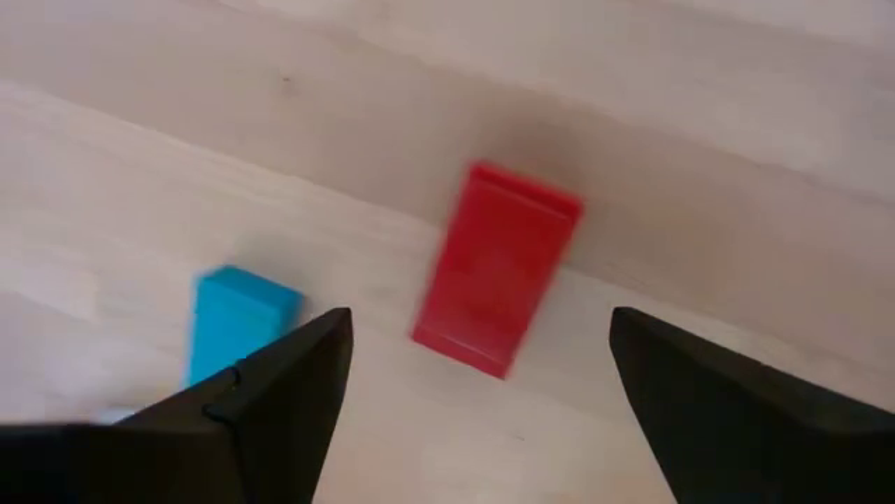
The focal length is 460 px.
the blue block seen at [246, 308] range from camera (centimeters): 15.9
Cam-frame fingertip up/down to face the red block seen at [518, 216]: up
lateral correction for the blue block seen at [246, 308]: left
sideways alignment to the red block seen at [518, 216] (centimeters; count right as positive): 1.0
